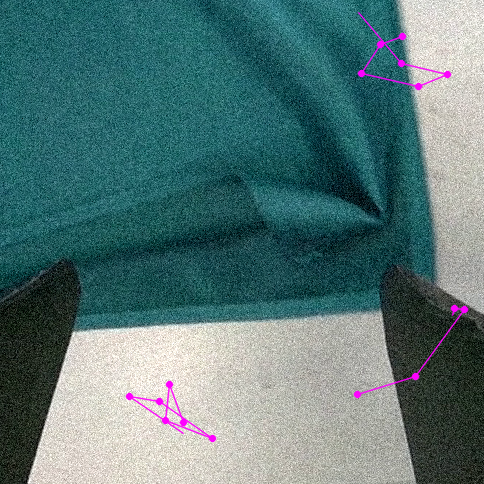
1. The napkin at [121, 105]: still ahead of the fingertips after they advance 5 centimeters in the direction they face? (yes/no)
Yes.
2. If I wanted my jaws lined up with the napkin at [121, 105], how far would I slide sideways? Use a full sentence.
To line the gripper up with the napkin at [121, 105], it needs to move 6 centimeters left.
